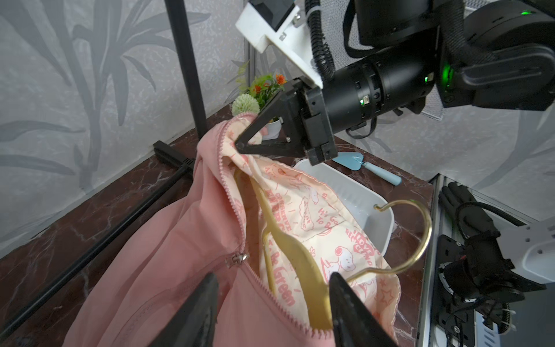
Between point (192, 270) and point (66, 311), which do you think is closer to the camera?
point (192, 270)

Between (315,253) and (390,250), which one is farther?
(390,250)

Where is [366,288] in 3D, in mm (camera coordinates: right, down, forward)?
(116, 140, 251)

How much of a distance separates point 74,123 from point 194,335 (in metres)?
0.52

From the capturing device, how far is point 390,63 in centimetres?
17.5

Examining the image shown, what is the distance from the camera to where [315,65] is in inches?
6.86

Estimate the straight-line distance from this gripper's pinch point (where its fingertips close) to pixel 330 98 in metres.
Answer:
0.15

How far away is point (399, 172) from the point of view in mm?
599

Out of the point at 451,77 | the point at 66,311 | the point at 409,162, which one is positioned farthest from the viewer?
the point at 409,162

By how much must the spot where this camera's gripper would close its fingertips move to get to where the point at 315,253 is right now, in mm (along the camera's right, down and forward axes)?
(51, 49, 162)

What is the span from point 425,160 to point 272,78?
532 millimetres

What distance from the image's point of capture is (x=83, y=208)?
0.43 meters

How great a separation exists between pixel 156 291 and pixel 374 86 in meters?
0.30

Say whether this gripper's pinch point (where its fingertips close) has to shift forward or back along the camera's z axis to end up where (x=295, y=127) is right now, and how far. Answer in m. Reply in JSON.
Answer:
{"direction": "forward", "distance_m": 0.102}

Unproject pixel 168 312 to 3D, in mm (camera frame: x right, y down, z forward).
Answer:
(-109, 133, 197)

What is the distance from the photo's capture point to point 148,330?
0.18 m

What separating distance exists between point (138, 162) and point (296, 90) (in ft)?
1.70

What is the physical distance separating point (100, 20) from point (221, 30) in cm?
31.2

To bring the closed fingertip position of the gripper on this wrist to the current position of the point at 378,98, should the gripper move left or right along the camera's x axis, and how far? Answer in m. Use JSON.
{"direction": "right", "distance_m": 0.096}

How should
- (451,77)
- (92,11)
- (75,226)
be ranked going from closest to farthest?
(451,77)
(92,11)
(75,226)

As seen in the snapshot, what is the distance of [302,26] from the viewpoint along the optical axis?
6.79 inches

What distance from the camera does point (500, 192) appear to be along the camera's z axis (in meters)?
0.55

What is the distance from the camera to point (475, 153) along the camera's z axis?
1.743 ft

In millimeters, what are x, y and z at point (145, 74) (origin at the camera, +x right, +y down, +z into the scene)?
(-314, -221, 466)

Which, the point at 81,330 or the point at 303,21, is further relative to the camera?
the point at 81,330

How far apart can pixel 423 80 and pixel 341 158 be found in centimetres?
42.3

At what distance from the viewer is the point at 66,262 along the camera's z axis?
1.199 ft
